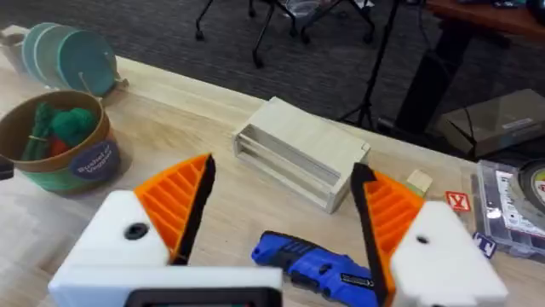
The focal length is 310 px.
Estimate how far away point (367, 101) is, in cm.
156.5
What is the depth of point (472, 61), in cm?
220.2
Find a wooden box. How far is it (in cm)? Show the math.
Location: (297, 158)
Opposite edges: (280, 180), (319, 116)
Size in the image = √((319 - 280)² + (180 - 116)²) = 75 px
Actual size ≈ 12.0 cm
Distance = focal length · actual size / size in the image = 310 · 12.0 / 75 = 49.6 cm
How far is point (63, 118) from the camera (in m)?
0.419
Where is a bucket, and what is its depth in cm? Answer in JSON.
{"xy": [59, 146], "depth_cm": 45.5}
